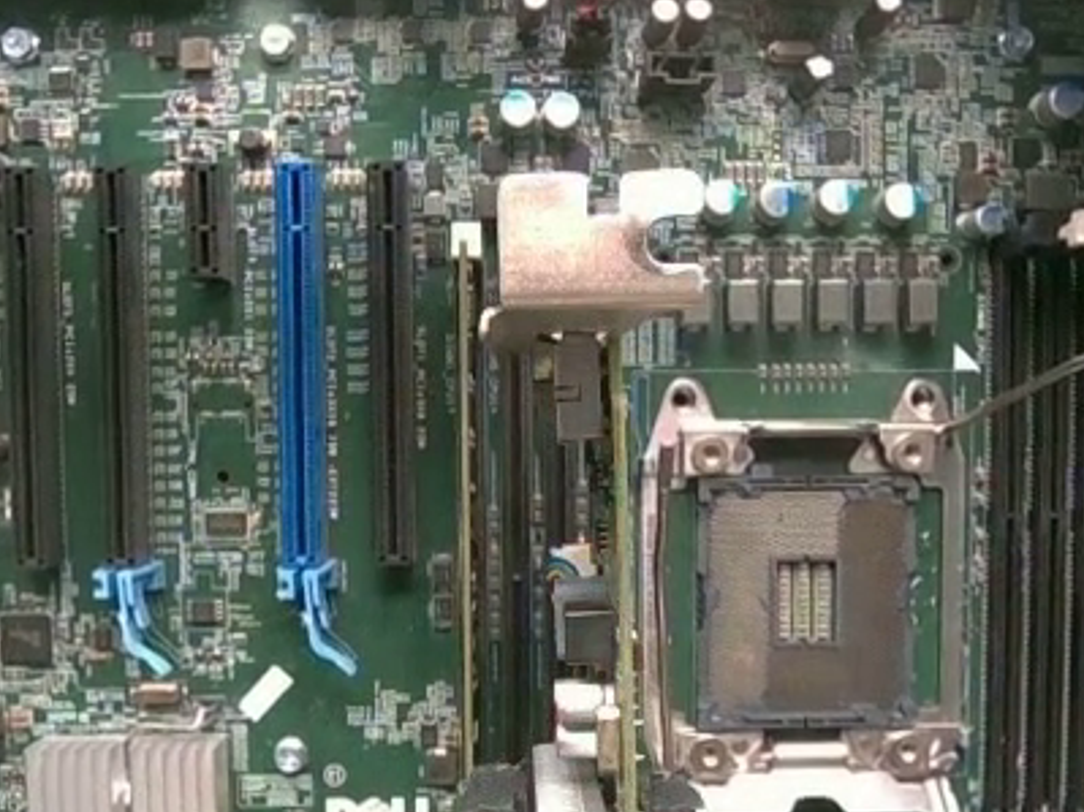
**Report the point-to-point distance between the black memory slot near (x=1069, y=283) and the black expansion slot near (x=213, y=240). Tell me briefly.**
They're about 7.7 in apart.

